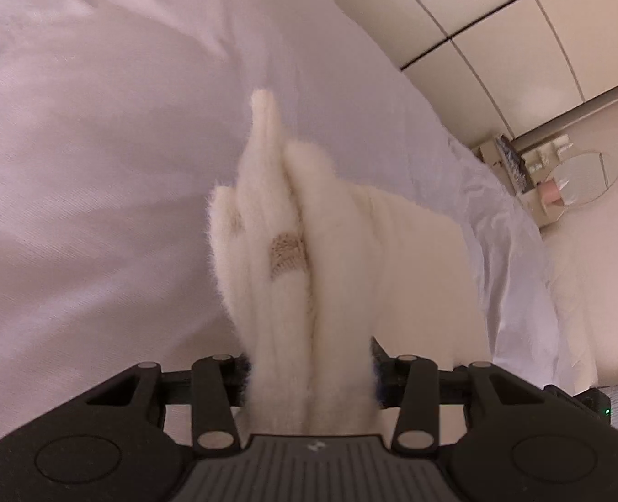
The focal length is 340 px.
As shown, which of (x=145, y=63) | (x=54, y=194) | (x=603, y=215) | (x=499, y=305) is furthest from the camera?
(x=603, y=215)

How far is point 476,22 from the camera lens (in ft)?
4.765

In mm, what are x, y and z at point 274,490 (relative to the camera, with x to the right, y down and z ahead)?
(-6, 40, 47)

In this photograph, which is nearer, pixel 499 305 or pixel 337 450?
pixel 337 450

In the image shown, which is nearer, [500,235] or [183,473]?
[183,473]

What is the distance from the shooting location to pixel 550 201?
162.7 cm

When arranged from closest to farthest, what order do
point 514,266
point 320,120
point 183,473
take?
1. point 183,473
2. point 320,120
3. point 514,266

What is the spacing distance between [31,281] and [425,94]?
2.170m

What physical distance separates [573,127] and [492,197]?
4.991ft

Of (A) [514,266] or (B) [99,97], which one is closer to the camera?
(B) [99,97]

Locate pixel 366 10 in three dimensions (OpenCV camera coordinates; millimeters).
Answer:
(312, -1366, 1564)

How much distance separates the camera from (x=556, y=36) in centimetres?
133.0

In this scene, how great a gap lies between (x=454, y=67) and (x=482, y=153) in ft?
1.851

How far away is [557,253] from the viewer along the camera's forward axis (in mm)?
1362

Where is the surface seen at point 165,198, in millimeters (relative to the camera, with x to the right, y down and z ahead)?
(-112, -42, 248)

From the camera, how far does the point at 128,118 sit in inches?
9.44

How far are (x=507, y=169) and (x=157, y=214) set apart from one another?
6.302 ft

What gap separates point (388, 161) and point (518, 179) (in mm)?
1539

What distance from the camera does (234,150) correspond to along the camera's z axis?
31.7 centimetres

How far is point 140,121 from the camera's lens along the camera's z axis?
0.247 metres

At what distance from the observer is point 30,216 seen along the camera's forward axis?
0.169 meters

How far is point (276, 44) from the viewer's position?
39.2cm

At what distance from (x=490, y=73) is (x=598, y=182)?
93.5 centimetres
